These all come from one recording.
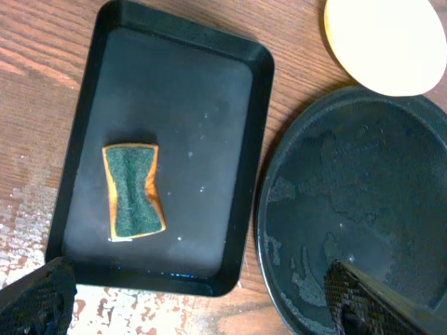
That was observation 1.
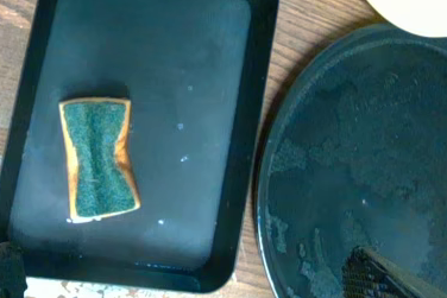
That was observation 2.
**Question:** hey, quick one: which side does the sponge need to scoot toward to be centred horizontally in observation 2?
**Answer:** Right

